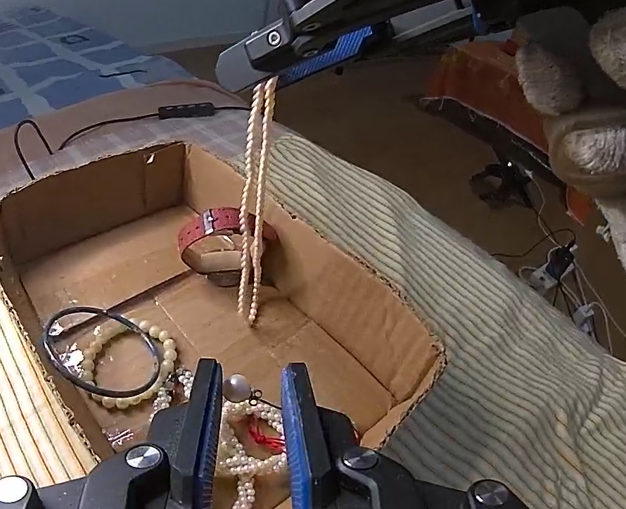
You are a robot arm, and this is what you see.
How far does the camera sit from the surface at column 454, row 89?

Approximately 1.54 metres.

What's farther from the viewpoint: the surface at column 150, row 392 or the surface at column 174, row 18?

The surface at column 174, row 18.

Find the depth of the surface at column 503, row 69.

Approximately 1.38 metres.

Looking at this photo, what's the depth of the surface at column 110, row 343?

Approximately 0.24 metres.

